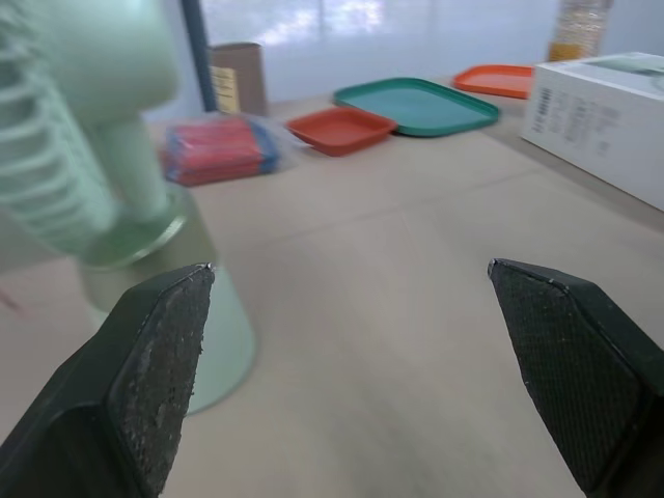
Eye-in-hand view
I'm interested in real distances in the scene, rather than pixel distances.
From point (234, 92), how far is point (354, 353)? 43.8 cm.
Please report the distance between the lens and point (269, 363). 24.3 cm.
Which is further off, point (268, 136) or point (234, 92)? Point (234, 92).
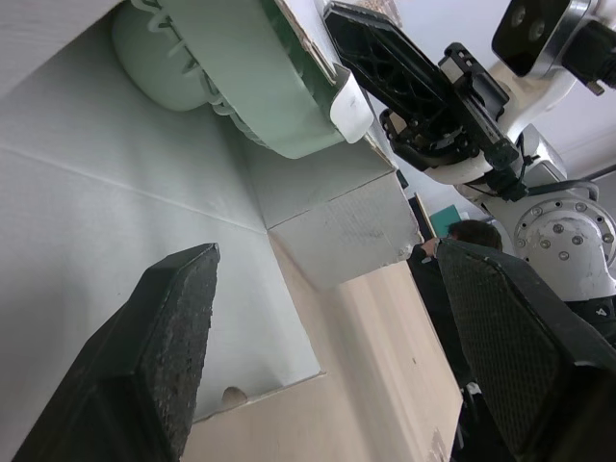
From point (479, 184), how far is point (357, 105)? 11.9 cm.
Please report the distance between the lens and point (261, 137). 14.8 cm.
Which is further off, point (479, 184) or point (482, 387)? Point (479, 184).
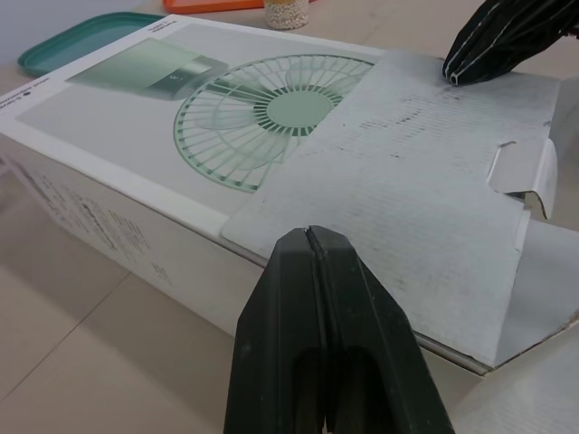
From point (379, 15), how far is point (21, 173)? 44.8 cm.
Please report the distance between the lens and point (21, 173). 19.1 cm.
Which is further off, point (314, 61) or point (379, 15)? Point (379, 15).
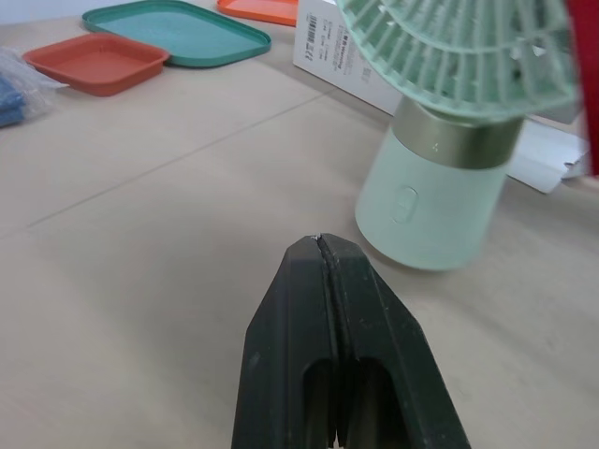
From point (548, 279), how far is point (395, 193)? 13.1 cm.
Please report the distance between the lens and point (301, 166). 31.9 cm.
Which is further off, point (537, 401) or point (7, 268)? Point (7, 268).
